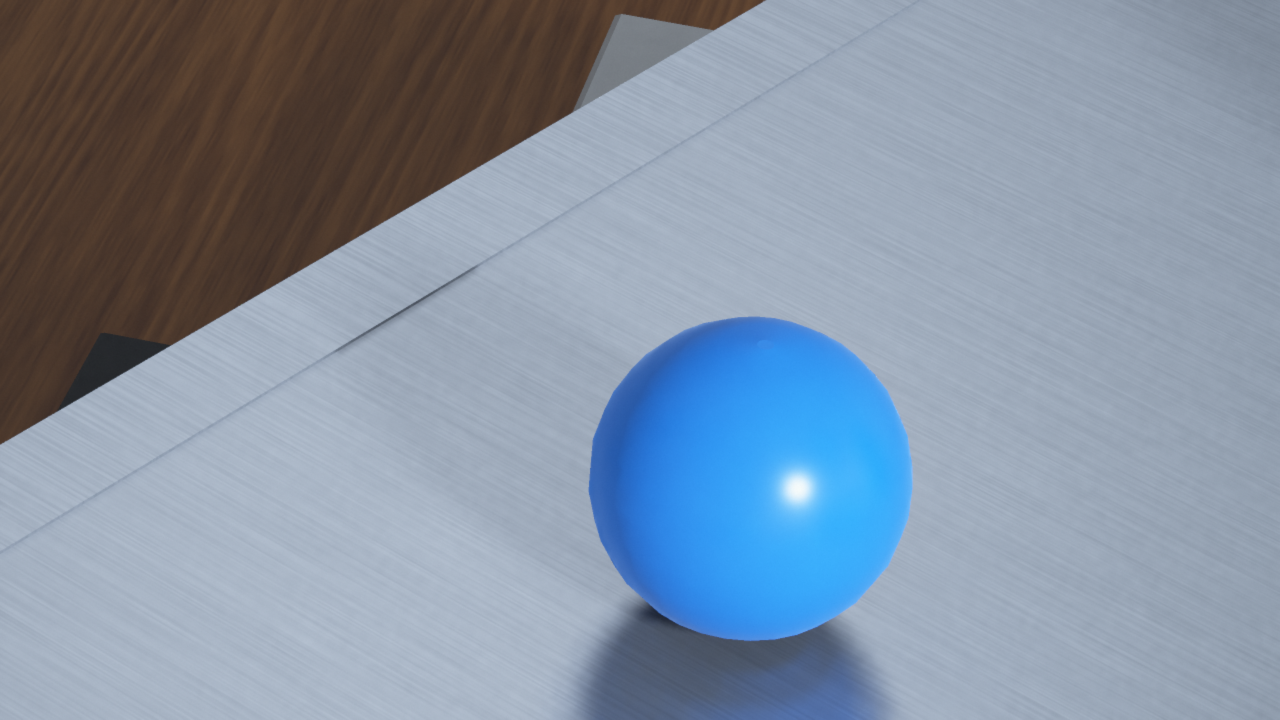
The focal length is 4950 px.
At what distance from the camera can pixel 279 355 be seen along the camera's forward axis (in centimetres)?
70.6

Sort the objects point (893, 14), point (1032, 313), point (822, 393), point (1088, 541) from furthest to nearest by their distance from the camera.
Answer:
point (893, 14)
point (1032, 313)
point (1088, 541)
point (822, 393)

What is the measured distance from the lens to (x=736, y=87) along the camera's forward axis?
776mm

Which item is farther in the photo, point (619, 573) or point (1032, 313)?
point (1032, 313)

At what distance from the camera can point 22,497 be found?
673 mm

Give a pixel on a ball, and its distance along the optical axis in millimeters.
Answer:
[750,478], 633 millimeters

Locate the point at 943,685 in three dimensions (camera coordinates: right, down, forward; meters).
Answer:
(0.040, 0.043, 0.656)

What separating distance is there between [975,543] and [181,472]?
0.361 ft

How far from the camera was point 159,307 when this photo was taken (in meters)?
2.857

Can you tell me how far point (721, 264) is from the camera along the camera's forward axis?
0.735 metres

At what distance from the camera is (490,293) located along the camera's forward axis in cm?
72.4

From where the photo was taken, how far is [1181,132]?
2.548ft

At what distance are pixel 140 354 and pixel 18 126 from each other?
4.766ft

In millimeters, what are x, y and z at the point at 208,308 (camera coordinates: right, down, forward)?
(-249, -30, 2860)

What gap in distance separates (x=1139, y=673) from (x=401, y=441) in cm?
10.9

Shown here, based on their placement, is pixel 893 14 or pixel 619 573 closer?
pixel 619 573

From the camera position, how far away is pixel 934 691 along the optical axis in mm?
655

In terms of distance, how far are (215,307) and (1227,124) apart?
210.9cm
